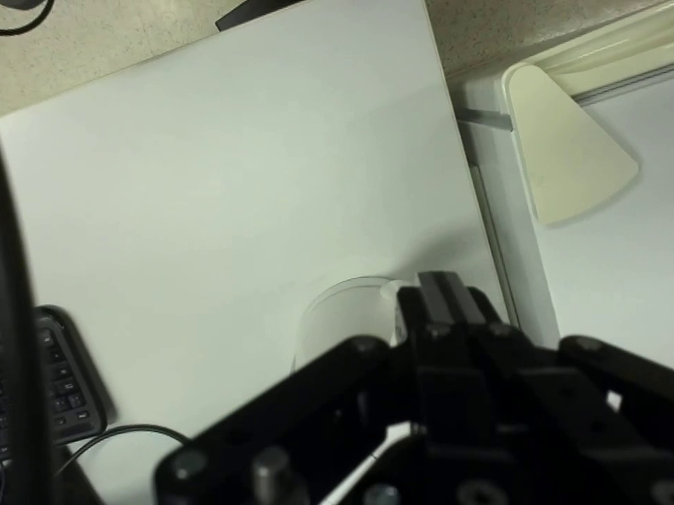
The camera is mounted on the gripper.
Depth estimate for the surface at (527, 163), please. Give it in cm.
Looks like 38.6 cm.
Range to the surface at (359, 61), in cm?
It's 50.9 cm away.
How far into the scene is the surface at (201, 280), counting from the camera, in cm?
Somewhere near 58.5 cm.
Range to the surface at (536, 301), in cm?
It's roughly 51.7 cm from the lens.
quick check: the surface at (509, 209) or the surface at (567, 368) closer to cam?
The surface at (567, 368) sits closer.
